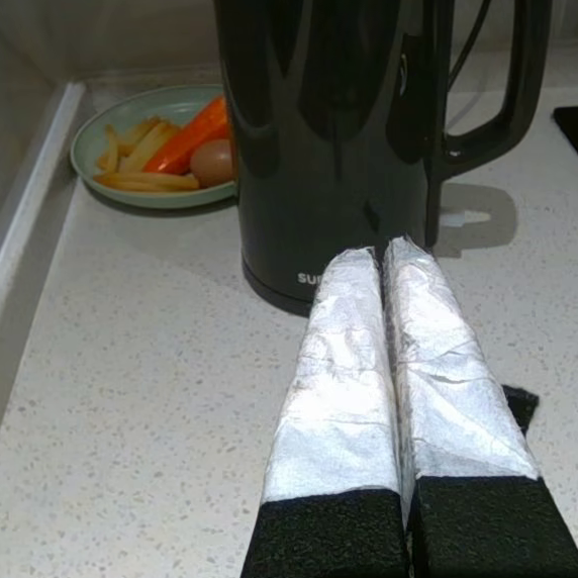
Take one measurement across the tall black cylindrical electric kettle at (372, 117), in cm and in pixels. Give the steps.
Actual span ≈ 18.6 cm
Endpoints: (227, 117), (534, 117)
Apparent span = 534 − 227 = 307 px
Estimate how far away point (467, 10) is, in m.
0.657
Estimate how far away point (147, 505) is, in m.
0.363
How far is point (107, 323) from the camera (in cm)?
46.4
